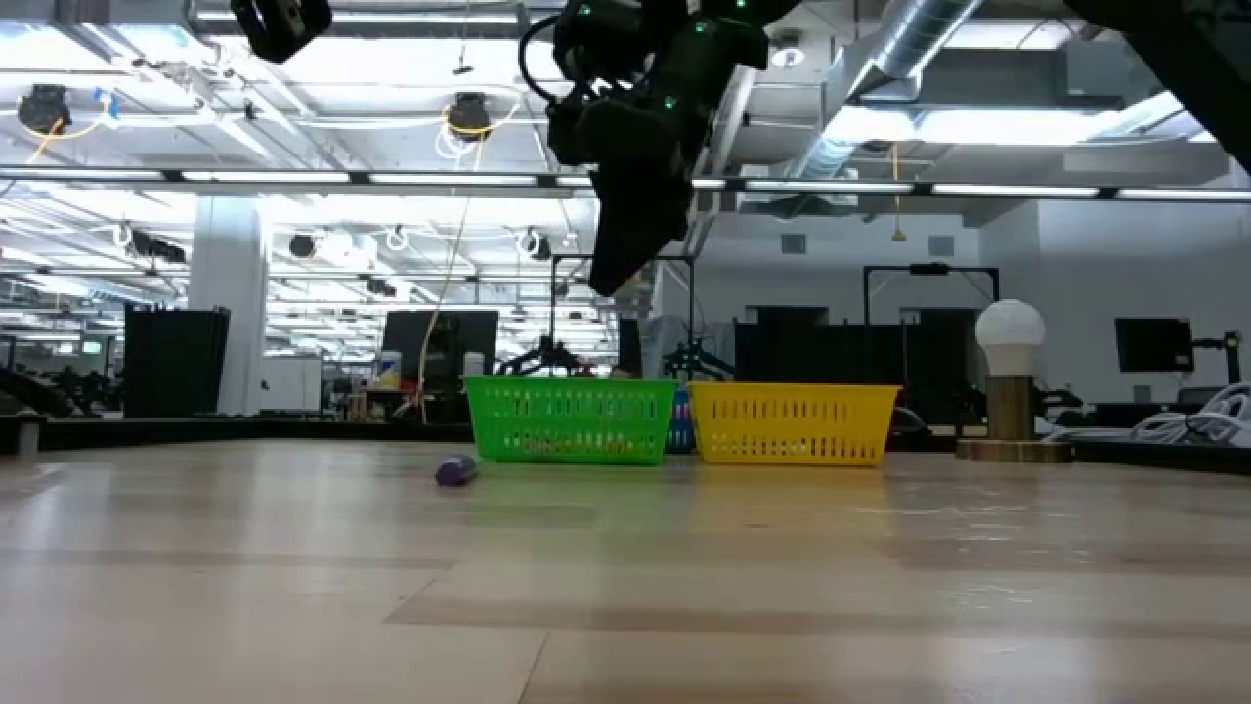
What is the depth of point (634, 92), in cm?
44.7
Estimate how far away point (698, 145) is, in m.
0.455
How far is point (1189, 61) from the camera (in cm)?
40.3
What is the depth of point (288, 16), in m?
0.381
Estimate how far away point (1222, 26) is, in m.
0.387
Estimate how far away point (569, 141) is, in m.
0.460
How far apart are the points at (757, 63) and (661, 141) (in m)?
0.156
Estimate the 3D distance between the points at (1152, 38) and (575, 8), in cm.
38.6
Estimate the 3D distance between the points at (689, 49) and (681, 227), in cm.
13.1
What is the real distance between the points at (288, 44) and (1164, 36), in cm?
55.0
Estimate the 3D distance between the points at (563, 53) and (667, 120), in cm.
15.8
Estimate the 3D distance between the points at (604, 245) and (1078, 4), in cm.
37.3
